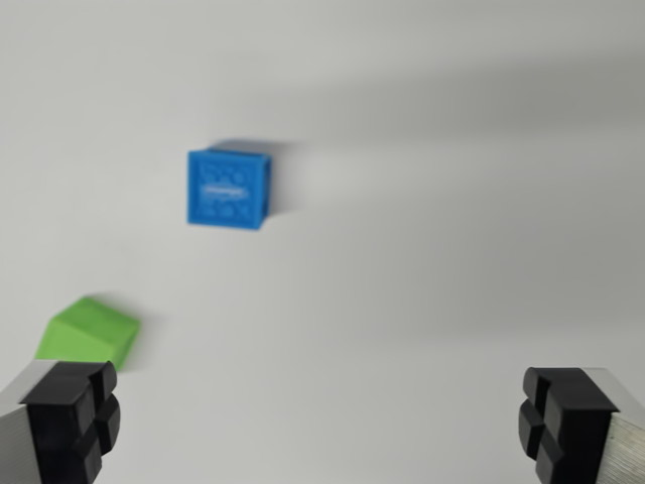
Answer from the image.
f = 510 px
Q1. Based on this photo, what's the distance between the surface at x=205, y=132 and the surface at x=557, y=221?
A1. The segment joining the surface at x=205, y=132 and the surface at x=557, y=221 has a length of 30 cm.

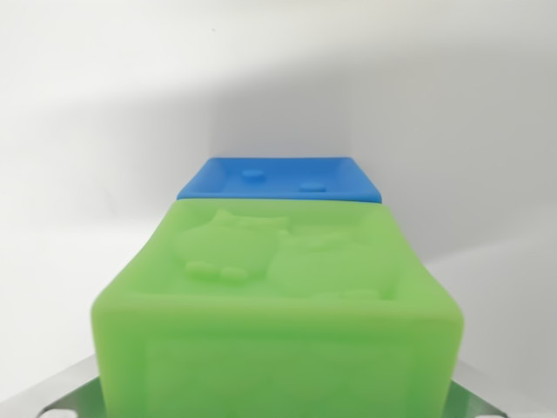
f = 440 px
Q2. Based on this photo, what's the distance between the surface at x=194, y=52 and the surface at x=329, y=395?
A2. The segment joining the surface at x=194, y=52 and the surface at x=329, y=395 has a length of 12 cm.

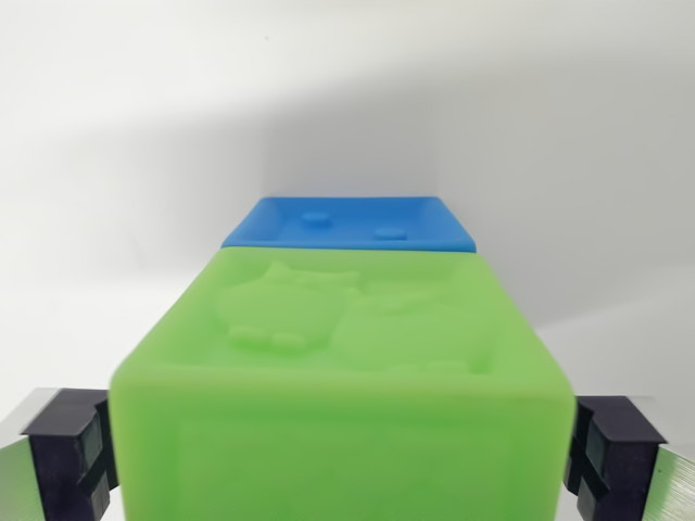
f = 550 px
Q3. Based on this photo, what's the distance between the surface at x=285, y=42 and the surface at x=643, y=344?
A3. The segment joining the surface at x=285, y=42 and the surface at x=643, y=344 has a length of 14 cm.

